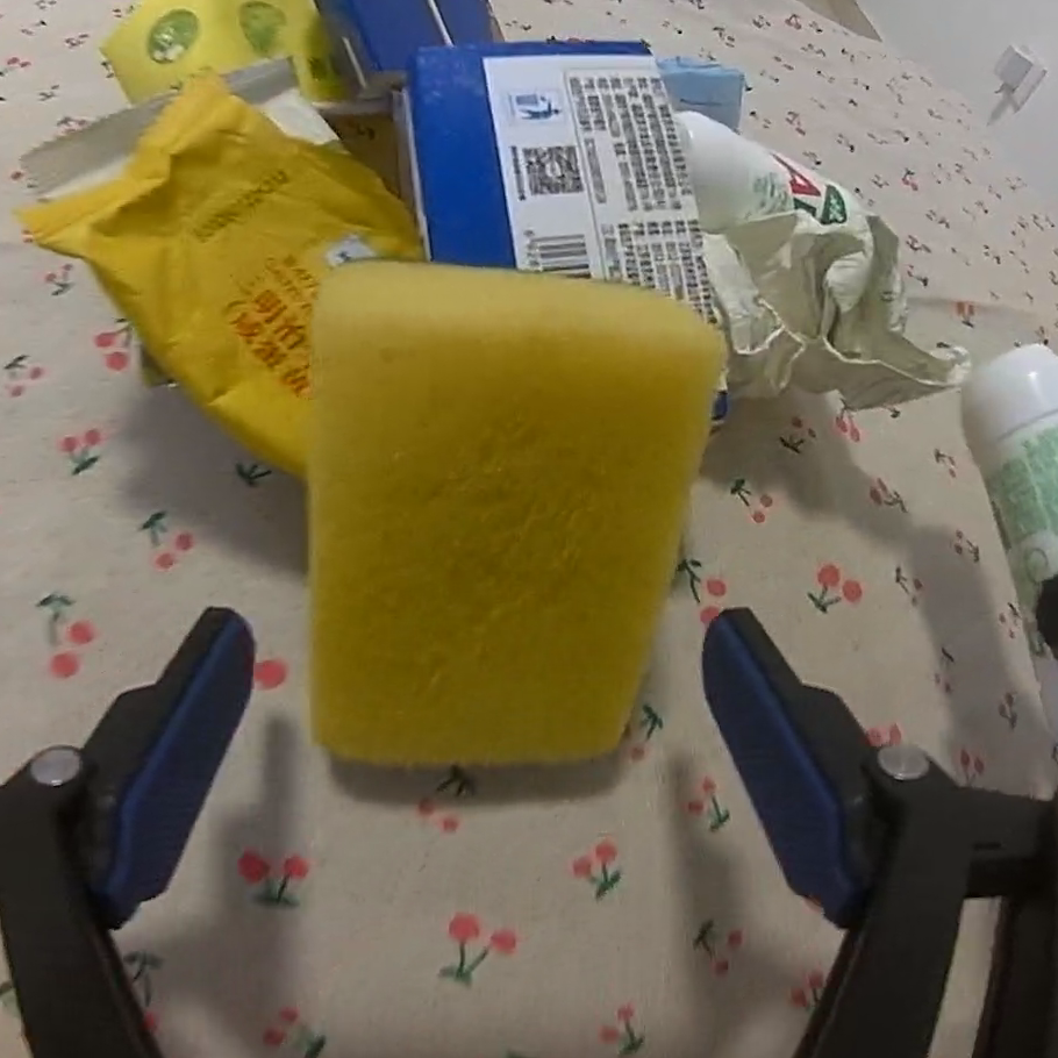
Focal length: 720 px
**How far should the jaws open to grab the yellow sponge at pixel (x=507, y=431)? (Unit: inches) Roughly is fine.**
2 inches

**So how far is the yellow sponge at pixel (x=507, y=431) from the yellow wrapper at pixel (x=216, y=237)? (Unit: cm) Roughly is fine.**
8 centimetres

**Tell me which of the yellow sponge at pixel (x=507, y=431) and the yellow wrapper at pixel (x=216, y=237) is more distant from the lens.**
The yellow wrapper

